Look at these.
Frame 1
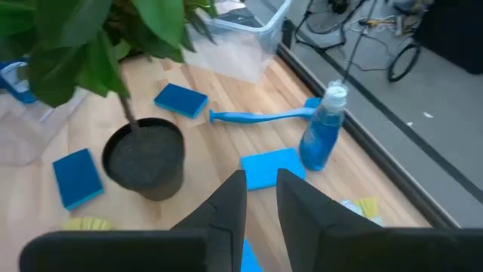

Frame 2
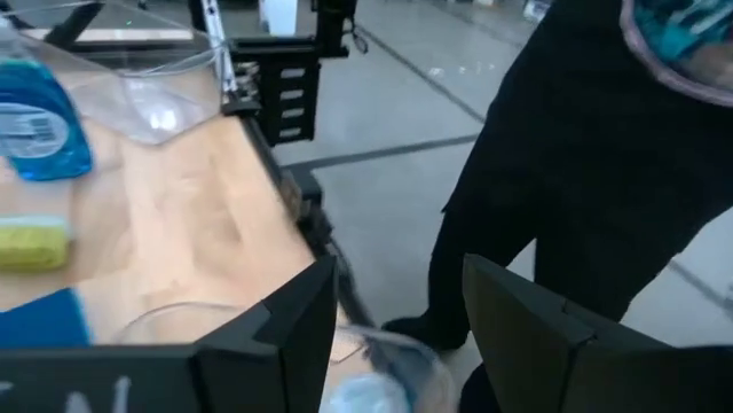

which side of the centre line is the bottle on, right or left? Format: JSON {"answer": "left"}
